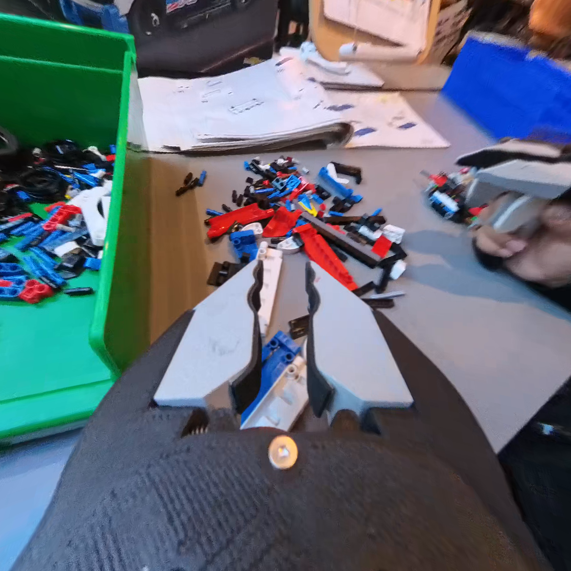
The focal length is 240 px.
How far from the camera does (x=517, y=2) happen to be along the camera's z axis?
221.4 centimetres

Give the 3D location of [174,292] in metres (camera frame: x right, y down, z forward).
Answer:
(-0.094, 0.006, 0.203)

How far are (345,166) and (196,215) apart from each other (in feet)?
0.72

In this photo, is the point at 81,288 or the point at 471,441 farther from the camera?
the point at 81,288

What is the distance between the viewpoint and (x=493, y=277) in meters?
0.29

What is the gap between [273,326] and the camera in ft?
0.67

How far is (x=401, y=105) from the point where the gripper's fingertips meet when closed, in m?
0.58

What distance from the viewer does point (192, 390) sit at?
0.216 feet

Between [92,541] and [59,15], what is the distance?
1.836ft

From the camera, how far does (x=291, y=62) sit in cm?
39.9

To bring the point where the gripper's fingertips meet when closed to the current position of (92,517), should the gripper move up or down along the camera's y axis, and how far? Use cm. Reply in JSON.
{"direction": "down", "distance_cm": 5.5}

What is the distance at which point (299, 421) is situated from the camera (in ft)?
0.56

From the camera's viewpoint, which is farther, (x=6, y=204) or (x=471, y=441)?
(x=6, y=204)

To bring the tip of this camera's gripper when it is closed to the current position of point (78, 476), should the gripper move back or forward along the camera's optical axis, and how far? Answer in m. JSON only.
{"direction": "back", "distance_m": 0.103}

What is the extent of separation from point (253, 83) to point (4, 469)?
1.659 feet

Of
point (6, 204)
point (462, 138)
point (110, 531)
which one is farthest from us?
point (462, 138)

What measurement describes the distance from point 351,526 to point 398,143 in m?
0.52

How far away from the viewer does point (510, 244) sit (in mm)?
248

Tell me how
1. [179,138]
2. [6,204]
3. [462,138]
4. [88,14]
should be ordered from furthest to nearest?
[462,138]
[88,14]
[179,138]
[6,204]

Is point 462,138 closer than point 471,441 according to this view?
No

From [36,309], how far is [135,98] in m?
0.18

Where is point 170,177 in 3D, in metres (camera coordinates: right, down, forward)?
(-0.132, -0.124, 0.274)

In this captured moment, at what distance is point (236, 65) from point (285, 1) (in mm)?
1925

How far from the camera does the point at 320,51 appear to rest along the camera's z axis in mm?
412

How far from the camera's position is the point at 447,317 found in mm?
245

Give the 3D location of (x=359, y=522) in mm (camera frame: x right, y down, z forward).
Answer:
(13, 41, 41)

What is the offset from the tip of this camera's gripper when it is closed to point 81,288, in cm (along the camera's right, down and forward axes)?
(-15.4, 1.7, 2.9)
